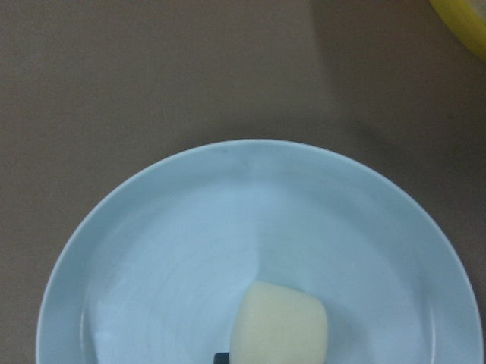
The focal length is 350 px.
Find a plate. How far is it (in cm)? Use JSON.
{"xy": [153, 274], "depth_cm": 16.1}
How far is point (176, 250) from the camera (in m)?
0.161
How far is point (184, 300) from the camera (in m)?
0.163
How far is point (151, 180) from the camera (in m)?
0.145
